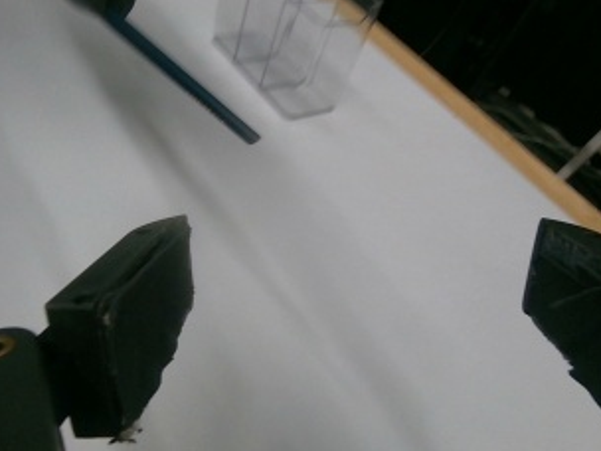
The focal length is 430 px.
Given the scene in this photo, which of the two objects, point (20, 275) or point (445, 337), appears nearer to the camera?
point (20, 275)

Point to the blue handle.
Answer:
(182, 80)

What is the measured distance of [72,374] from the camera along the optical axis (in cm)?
6.7

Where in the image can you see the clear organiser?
(297, 44)

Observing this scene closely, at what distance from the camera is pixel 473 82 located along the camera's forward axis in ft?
5.360

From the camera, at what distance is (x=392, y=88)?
0.454 metres

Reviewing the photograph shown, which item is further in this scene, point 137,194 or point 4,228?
point 137,194

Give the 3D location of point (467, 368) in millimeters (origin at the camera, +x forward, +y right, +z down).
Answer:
(254, 100, 86)

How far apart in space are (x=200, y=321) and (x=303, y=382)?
6.1 cm

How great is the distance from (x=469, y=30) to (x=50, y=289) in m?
1.630

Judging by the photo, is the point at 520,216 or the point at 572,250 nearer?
the point at 572,250

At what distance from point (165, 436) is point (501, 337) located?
0.694ft

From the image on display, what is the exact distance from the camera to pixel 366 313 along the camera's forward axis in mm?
258

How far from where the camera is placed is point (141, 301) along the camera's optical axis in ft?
0.241

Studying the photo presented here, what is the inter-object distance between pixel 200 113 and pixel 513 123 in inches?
77.55

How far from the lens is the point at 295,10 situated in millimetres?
308

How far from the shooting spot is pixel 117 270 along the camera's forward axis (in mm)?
73

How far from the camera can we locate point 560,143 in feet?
6.409

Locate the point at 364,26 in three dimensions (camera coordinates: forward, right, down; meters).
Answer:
(0.322, 0.049, -0.151)
